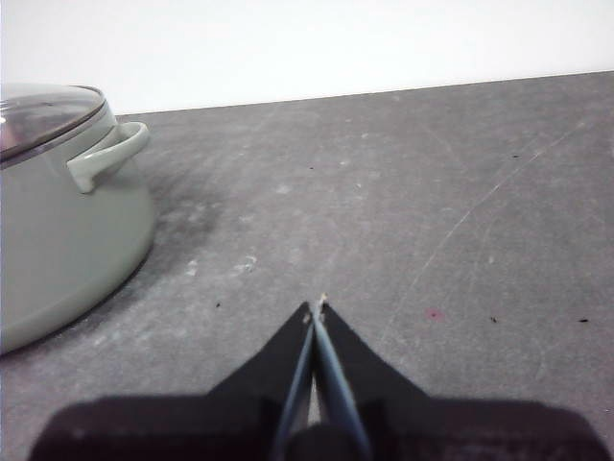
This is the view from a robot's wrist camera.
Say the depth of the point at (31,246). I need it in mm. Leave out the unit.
276
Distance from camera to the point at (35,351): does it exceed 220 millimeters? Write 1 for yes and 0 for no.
1
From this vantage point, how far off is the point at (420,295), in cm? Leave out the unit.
30.6
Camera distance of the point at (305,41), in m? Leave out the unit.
0.714
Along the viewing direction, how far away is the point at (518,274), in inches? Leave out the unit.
12.2
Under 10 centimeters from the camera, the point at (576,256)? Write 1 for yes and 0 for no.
0
